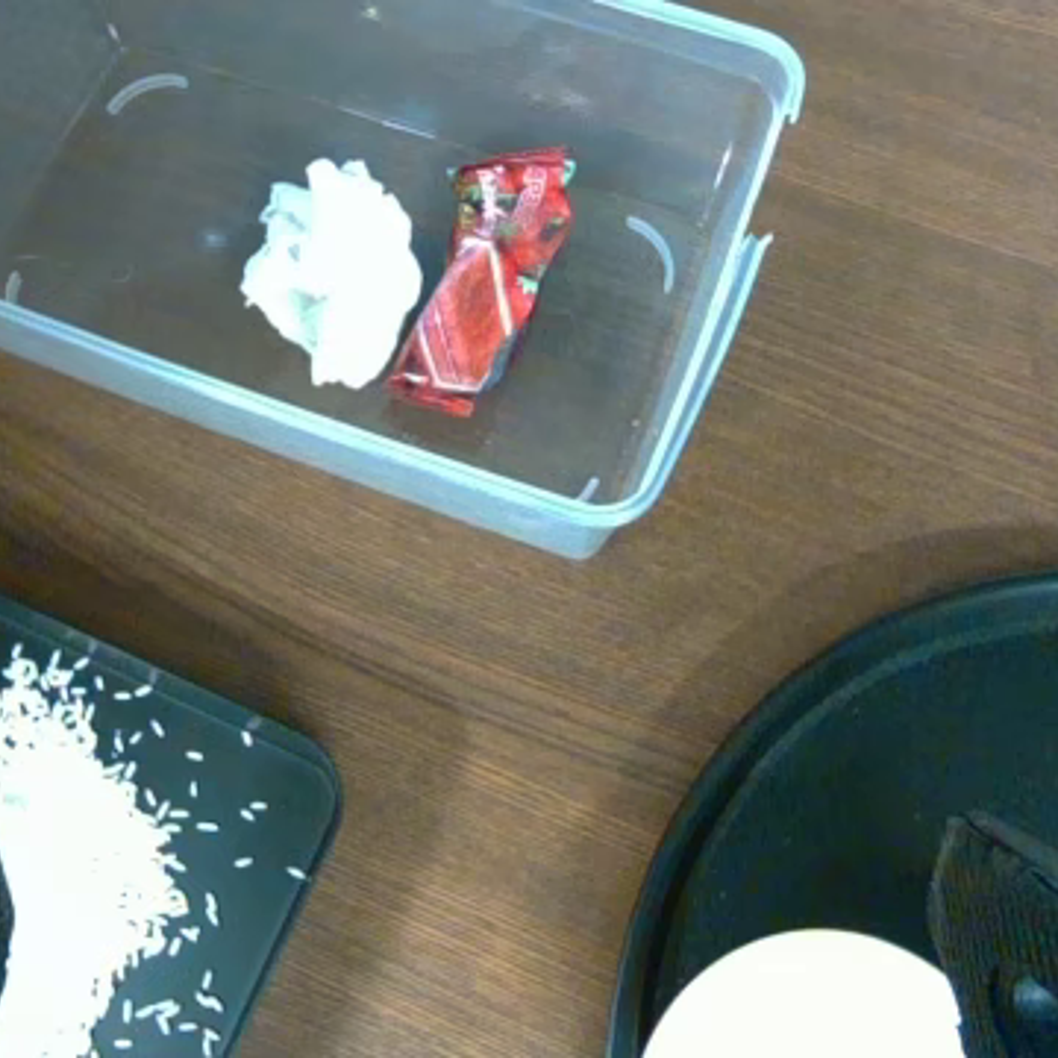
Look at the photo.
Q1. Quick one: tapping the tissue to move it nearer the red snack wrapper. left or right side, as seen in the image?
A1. left

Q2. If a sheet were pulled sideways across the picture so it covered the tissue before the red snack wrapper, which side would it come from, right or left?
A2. left

